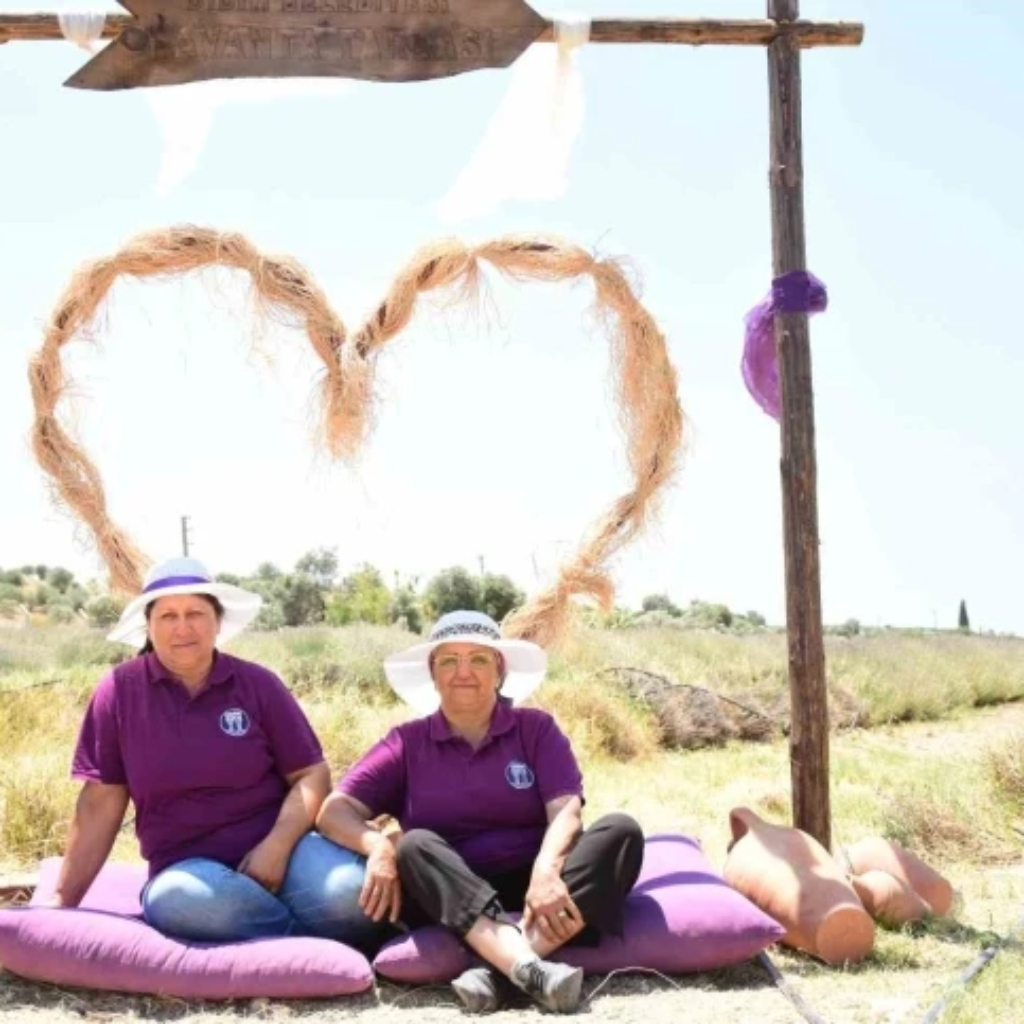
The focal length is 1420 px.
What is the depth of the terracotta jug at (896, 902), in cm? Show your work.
Opposite edges: (863, 872), (914, 924)
Physical span ≈ 25.2 cm
Span in the image = √((914 − 863)² + (924 − 872)²) = 73 px
Distance from the camera = focal length × physical span ÷ span in the image = 1420 × 25.2 ÷ 73 = 490.2 cm
